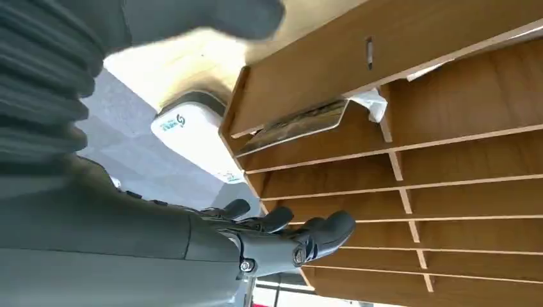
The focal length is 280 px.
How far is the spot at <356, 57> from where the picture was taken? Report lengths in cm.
Looks like 14.0 centimetres.
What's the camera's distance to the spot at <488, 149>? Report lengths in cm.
Close to 13.5 centimetres.
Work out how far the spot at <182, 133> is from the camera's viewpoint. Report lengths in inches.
It's about 10.2 inches away.
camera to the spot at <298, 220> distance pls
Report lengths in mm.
It's roughly 200 millimetres from the lens.
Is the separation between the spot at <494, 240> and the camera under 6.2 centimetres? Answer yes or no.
no
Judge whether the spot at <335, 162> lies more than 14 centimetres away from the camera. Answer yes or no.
yes
